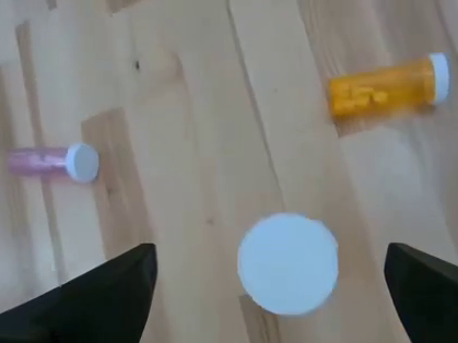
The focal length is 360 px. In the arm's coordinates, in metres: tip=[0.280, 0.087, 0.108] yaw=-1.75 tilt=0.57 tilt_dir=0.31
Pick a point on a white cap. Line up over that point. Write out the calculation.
White cap: at (286, 252)
Going straight down, the gripper lands at: (295, 256)
Offset right in the picture ≈ -0.004 m
Offset up in the picture ≈ 0.001 m
Picture right, in the arm's axes = (cos(yaw), sin(yaw)) = (cos(-1.75), sin(-1.75)) = (-0.178, -0.984)
Picture up, in the arm's axes = (-sin(yaw), cos(yaw)) = (0.984, -0.178)
Move = offset right * picture right + offset up * picture up = -0.004 * (-0.178, -0.984) + 0.001 * (0.984, -0.178) = (0.002, 0.004) m
Goal = tip + move = (0.280, 0.087) + (0.002, 0.004) = (0.282, 0.091) m
Distance to move = sqrt(0.002^2 + 0.004^2) = 0.004 m
Lined up to begin with (within 0.02 m)? 0.004 < 0.02, so yes
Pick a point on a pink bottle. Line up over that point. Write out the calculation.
Pink bottle: at (71, 162)
Going straight down, the gripper lands at: (295, 256)
Offset right in the picture ≈ -0.153 m
Offset up in the picture ≈ 0.061 m
Picture right, in the arm's axes = (cos(yaw), sin(yaw)) = (cos(-1.75), sin(-1.75)) = (-0.178, -0.984)
Picture up, in the arm's axes = (-sin(yaw), cos(yaw)) = (0.984, -0.178)
Move = offset right * picture right + offset up * picture up = -0.153 * (-0.178, -0.984) + 0.061 * (0.984, -0.178) = (0.087, 0.140) m
Goal = tip + move = (0.280, 0.087) + (0.087, 0.140) = (0.367, 0.227) m
Distance to move = sqrt(0.087^2 + 0.140^2) = 0.165 m
Lined up to begin with (within 0.02 m)? 0.165 >= 0.02, so no
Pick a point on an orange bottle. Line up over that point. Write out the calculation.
Orange bottle: at (406, 86)
Going straight down, the gripper lands at: (295, 256)
Offset right in the picture ≈ 0.056 m
Offset up in the picture ≈ 0.090 m
Picture right, in the arm's axes = (cos(yaw), sin(yaw)) = (cos(-1.75), sin(-1.75)) = (-0.178, -0.984)
Picture up, in the arm's axes = (-sin(yaw), cos(yaw)) = (0.984, -0.178)
Move = offset right * picture right + offset up * picture up = 0.056 * (-0.178, -0.984) + 0.090 * (0.984, -0.178) = (0.079, -0.071) m
Goal = tip + move = (0.280, 0.087) + (0.079, -0.071) = (0.359, 0.016) m
Distance to move = sqrt(0.079^2 + (-0.071)^2) = 0.106 m
Lined up to begin with (within 0.02 m)? 0.106 >= 0.02, so no
